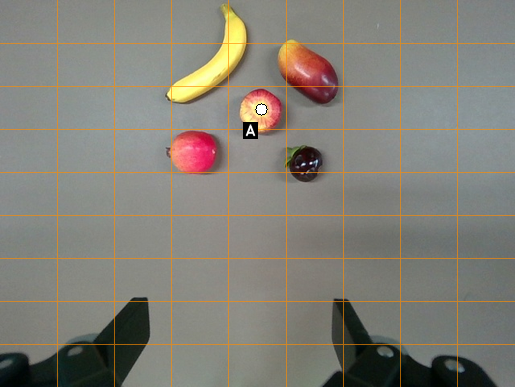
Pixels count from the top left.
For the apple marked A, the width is 3 inches.
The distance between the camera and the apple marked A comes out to 20 inches.
